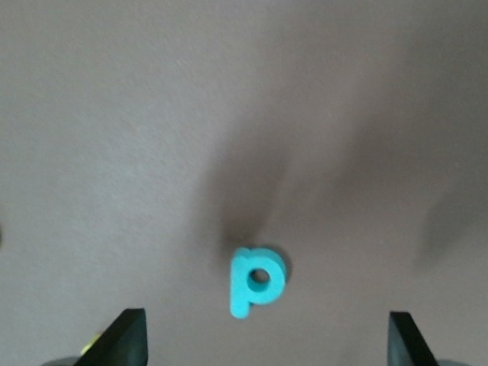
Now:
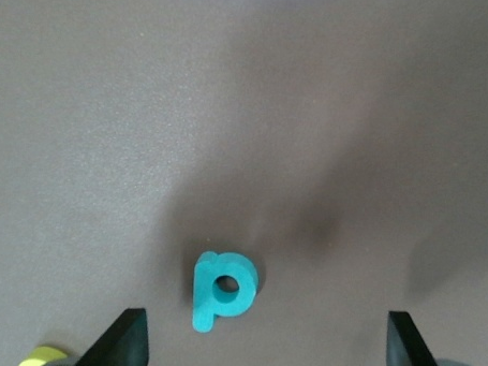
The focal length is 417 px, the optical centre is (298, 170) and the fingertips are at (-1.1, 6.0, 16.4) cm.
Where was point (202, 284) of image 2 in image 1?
[237, 277]
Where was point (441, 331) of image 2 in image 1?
[446, 309]
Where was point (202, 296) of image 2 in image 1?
[238, 287]
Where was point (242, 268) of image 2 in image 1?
[272, 262]
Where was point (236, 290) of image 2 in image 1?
[267, 281]
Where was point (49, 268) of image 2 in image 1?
[105, 266]
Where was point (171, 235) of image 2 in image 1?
[208, 226]
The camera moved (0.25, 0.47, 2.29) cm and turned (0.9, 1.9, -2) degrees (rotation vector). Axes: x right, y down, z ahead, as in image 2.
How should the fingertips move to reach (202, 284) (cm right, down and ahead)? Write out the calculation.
In image 1: (237, 277)
Lens distortion: small
Without the rotation = (237, 277) rotated by (-0.9, -1.9, 2) degrees = (219, 282)
Parallax in x = 219 - 202 = 17 px
Pixels from centre = 219 - 298 = -79 px
Depth = (focal length * move right - pixels from centre * move ahead) / parallax = (417 * 0.25 - (-79) * 2.29) / 17 = (104.25 - (-180.91)) / 17 = 285.16 / 17 = 16.8 cm
Right of the camera = (x - centre x) * depth / focal length = (202 - 298) * 16.8 / 417 = -3.9 cm
Down from the camera = (y - centre y) * depth / focal length = (284 - 170) * 16.8 / 417 = 4.6 cm
From the fingertips = (right, down, depth) - fingertips = (-3.9, 4.6, 16.8) - (-1.1, 6.0, 16.4) = (-2.8, -1.4, 0.4) cm
Between the fingers? maybe
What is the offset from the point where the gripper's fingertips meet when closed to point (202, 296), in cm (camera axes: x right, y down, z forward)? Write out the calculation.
In image 1: (238, 287)
Lens distortion: small
Without the rotation = (238, 287) rotated by (-0.9, -1.9, 2) degrees = (219, 292)
Parallax in x = 219 - 202 = 17 px
Pixels from centre = 219 - 298 = -79 px
Depth = (focal length * move right - pixels from centre * move ahead) / parallax = (417 * 0.25 - (-79) * 2.29) / 17 = (104.25 - (-180.91)) / 17 = 285.16 / 17 = 16.8 cm
Right of the camera = (x - centre x) * depth / focal length = (202 - 298) * 16.8 / 417 = -3.9 cm
Down from the camera = (y - centre y) * depth / focal length = (296 - 170) * 16.8 / 417 = 5.1 cm
From the fingertips = (right, down, depth) - fingertips = (-3.9, 5.1, 16.8) - (-1.1, 6.0, 16.4) = (-2.8, -0.9, 0.4) cm
Between the fingers? maybe
